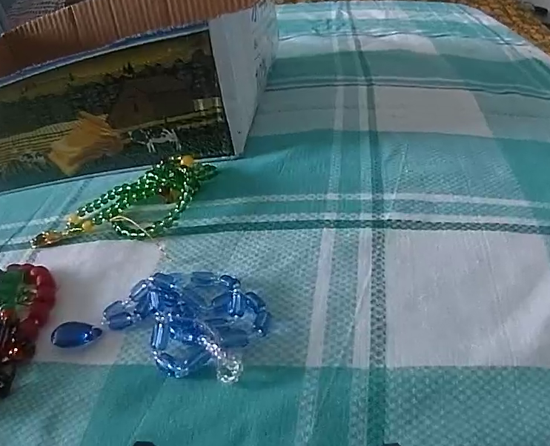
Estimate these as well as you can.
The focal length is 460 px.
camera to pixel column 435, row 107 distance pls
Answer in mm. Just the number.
301

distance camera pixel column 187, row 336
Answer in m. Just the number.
0.157

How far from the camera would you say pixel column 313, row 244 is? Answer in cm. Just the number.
19.7

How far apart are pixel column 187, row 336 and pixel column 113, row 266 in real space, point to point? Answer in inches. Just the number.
2.7

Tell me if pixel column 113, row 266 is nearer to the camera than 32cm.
yes

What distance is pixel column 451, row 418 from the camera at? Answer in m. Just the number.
0.124

